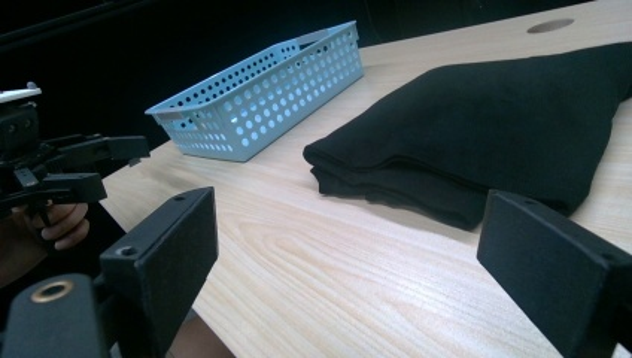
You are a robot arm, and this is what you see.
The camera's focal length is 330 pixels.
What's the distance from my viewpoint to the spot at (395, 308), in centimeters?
Close to 16.1 centimeters.
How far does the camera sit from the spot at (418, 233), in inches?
Depth: 7.8 inches.
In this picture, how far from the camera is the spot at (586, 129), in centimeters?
Maybe 20.8 centimeters.
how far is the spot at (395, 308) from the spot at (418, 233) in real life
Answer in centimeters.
About 5.3 centimeters.
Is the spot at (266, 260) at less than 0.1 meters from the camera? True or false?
false
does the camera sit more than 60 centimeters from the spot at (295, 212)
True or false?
false
